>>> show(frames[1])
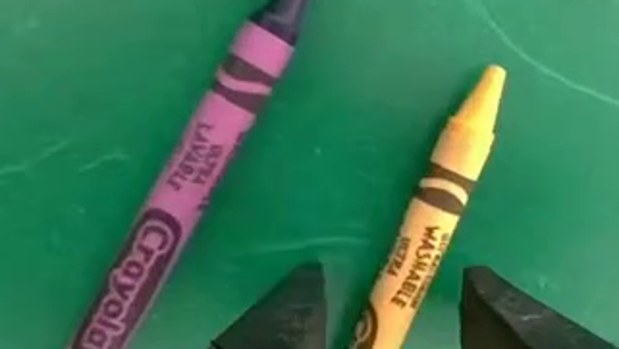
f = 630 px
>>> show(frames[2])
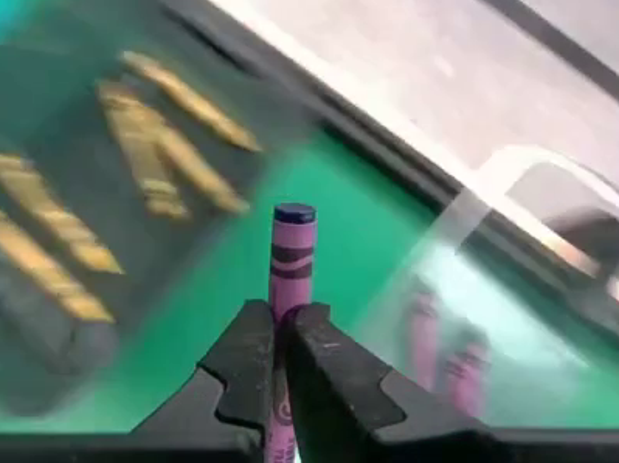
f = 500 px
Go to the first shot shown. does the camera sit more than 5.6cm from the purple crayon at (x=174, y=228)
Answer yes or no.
yes

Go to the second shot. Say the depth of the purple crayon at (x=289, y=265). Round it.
10cm

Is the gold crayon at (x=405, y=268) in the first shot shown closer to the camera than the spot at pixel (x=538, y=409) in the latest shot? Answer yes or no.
yes

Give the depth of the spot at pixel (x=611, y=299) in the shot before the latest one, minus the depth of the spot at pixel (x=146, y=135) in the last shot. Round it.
-18cm

